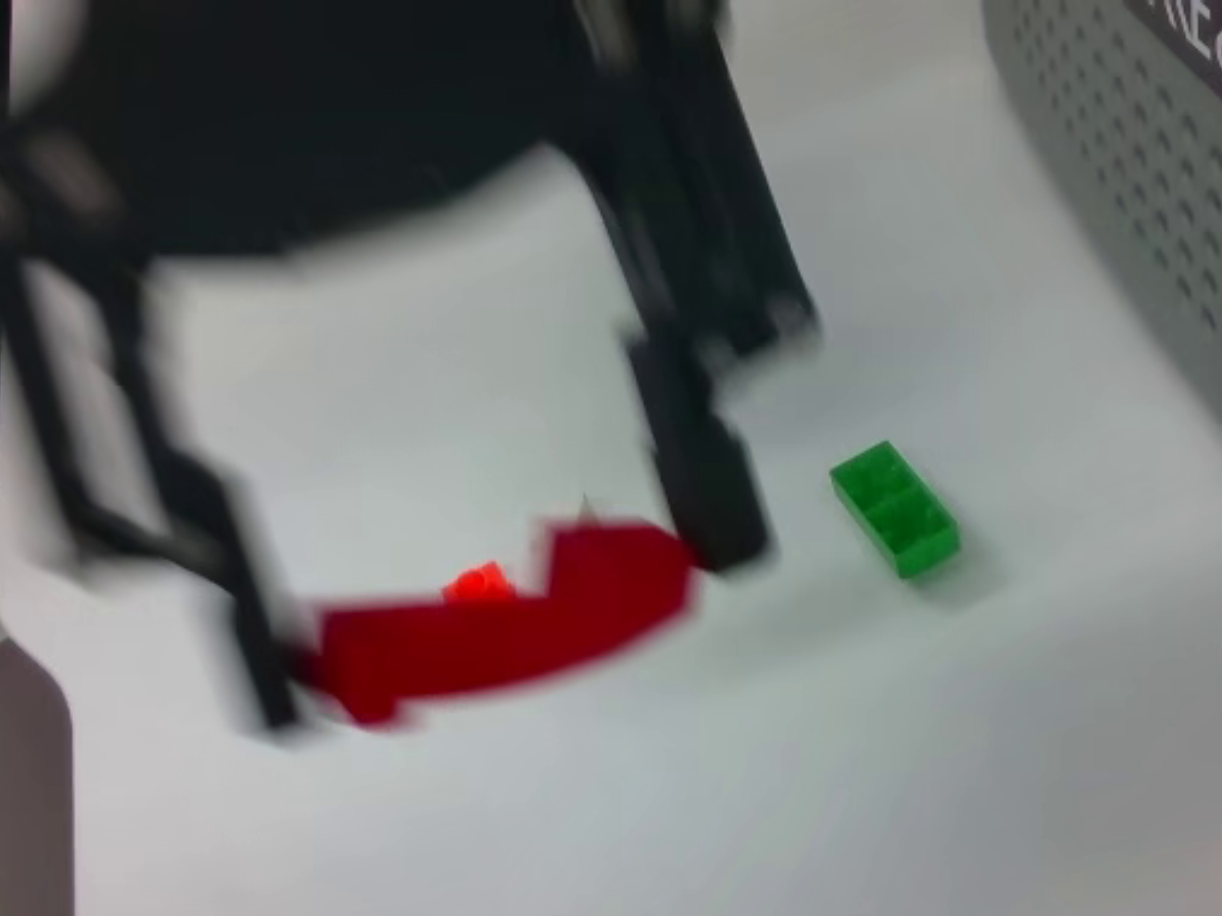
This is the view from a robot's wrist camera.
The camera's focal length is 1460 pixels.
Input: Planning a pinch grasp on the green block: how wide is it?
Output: A gripper closing on the green block needs an opening of about 16 mm.
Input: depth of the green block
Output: The green block lies at roughly 327 mm from the camera.
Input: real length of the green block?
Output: Physically, the green block is about 32 mm in length.
